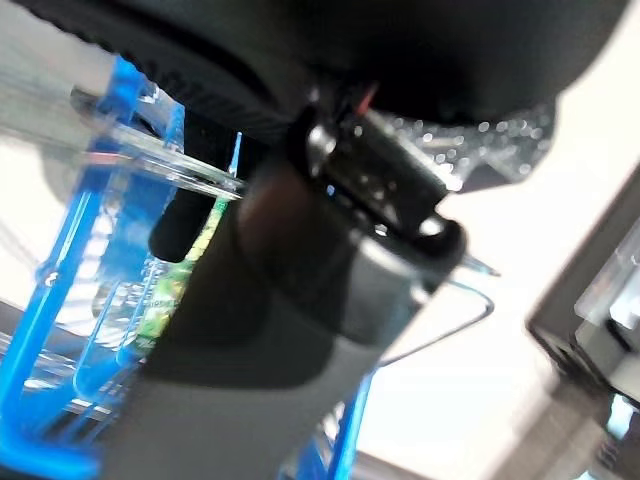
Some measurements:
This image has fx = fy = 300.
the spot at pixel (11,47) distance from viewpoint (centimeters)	37.5
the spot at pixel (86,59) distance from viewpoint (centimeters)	40.1
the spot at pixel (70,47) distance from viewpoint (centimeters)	39.3
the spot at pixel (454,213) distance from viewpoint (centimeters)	68.4
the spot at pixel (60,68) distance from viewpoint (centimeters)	39.5
